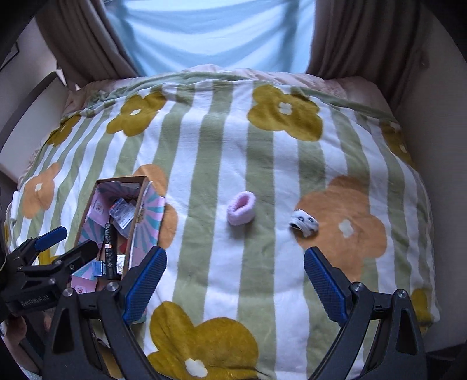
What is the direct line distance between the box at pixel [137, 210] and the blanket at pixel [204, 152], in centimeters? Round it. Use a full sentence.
Measured point to point, the box at pixel [137, 210] and the blanket at pixel [204, 152] are 25 cm apart.

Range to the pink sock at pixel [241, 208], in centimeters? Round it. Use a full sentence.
The pink sock at pixel [241, 208] has a depth from the camera of 37 cm.

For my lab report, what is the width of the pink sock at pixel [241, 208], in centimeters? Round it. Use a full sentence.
The estimated width of the pink sock at pixel [241, 208] is 6 cm.

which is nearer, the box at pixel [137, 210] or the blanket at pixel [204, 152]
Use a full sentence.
The nearer to the camera, of the box at pixel [137, 210] and the blanket at pixel [204, 152], is the box.

